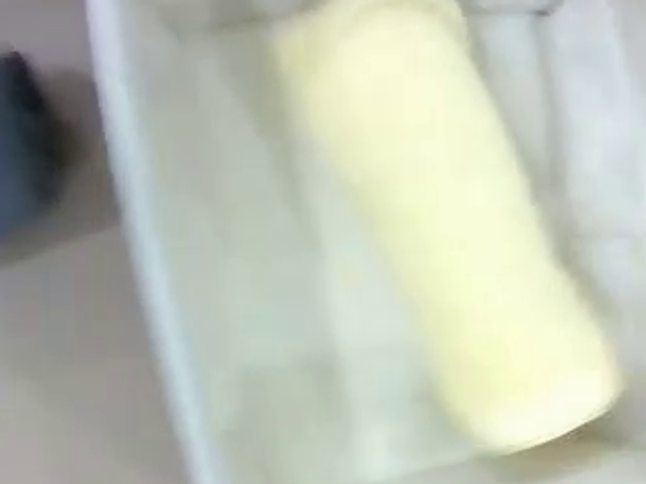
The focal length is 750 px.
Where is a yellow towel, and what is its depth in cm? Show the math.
Position in the image: (443, 285)
Edge pixels: (373, 242), (526, 174)
Size in pixels = √((526 - 373)² + (242 - 174)²) = 167 px
True size ≈ 7.0 cm
Depth = focal length · true size / size in pixels = 750 · 7.0 / 167 = 31.4 cm
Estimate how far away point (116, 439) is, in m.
0.358
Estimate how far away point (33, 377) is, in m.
0.348
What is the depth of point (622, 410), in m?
0.360
